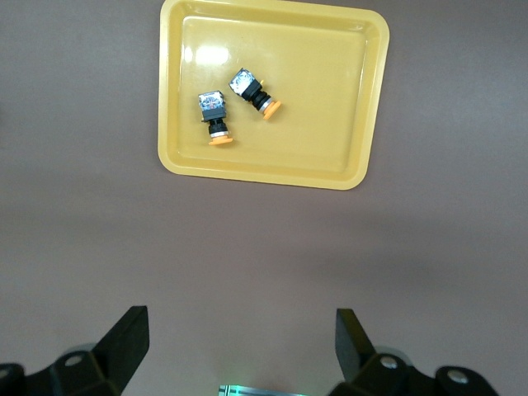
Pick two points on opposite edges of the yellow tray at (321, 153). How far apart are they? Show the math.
Actual span ≈ 33.5 cm
Edges: (159, 81), (378, 101)
Span in the image = √((378 - 159)² + (101 - 81)²) = 220 px
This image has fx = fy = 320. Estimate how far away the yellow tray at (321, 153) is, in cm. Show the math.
Depth = focal length × actual span / span in the image = 320 × 33.5 / 220 = 48.7 cm
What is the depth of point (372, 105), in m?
0.49
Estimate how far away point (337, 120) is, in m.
0.52
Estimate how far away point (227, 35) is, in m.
0.49
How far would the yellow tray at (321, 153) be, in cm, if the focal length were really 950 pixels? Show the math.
Depth = focal length × actual span / span in the image = 950 × 33.5 / 220 = 144.7 cm
